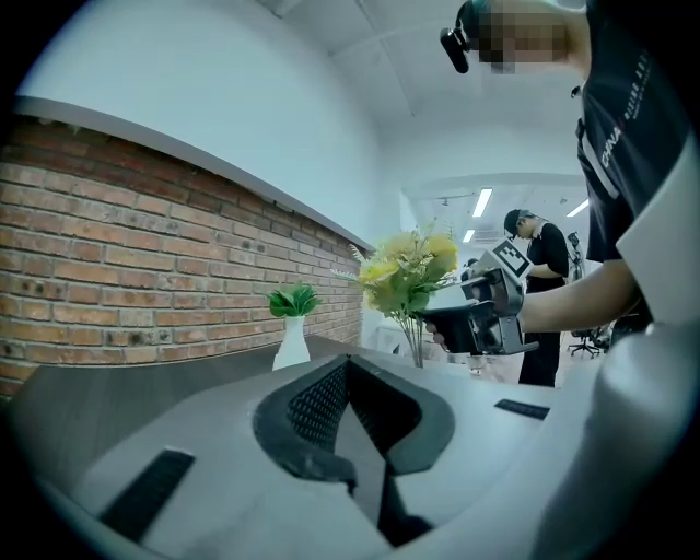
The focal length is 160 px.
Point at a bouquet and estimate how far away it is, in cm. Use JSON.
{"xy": [411, 265], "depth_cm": 19.0}
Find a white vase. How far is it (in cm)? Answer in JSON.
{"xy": [292, 352], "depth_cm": 43.6}
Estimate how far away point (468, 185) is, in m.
1.34
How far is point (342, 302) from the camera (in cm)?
125.8
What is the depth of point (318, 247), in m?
1.01
